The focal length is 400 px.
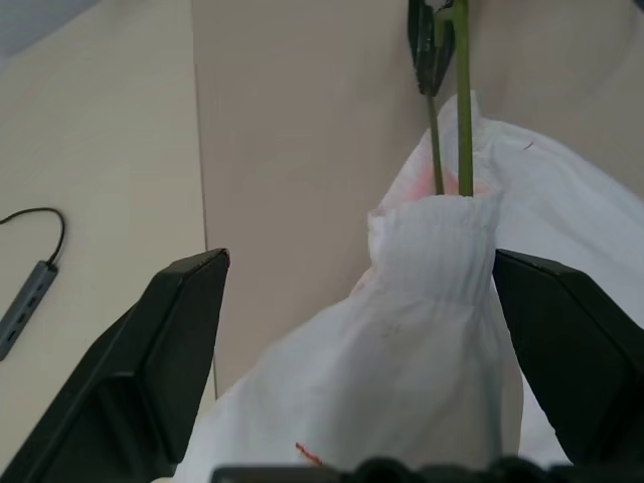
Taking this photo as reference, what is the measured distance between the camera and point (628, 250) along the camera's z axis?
221 millimetres

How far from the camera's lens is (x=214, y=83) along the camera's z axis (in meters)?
0.435

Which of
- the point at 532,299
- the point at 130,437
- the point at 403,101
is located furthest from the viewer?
the point at 403,101

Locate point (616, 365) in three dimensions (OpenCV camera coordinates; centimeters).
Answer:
(4.6, 2.0, 6.2)

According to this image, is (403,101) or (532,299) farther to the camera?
(403,101)

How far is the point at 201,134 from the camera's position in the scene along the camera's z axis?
0.413m

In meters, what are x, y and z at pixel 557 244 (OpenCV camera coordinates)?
(0.141, 0.001, 0.236)

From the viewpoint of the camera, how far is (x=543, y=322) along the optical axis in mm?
80

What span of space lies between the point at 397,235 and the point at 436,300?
0.019 metres

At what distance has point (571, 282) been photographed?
0.245 feet

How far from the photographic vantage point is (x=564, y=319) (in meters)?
0.074

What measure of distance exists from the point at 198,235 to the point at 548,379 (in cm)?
32.7

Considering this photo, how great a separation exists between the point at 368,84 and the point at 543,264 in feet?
0.981

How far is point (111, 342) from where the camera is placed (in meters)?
0.064

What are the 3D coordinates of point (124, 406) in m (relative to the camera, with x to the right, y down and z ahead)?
(-0.031, 0.026, 0.061)

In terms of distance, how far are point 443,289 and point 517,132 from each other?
21.6 centimetres

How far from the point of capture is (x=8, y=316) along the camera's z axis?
40.9cm

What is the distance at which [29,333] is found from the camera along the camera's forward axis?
0.416 metres

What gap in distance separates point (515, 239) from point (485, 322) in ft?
0.567

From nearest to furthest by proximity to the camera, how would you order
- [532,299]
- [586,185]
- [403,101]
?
1. [532,299]
2. [586,185]
3. [403,101]

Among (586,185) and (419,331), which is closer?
(419,331)
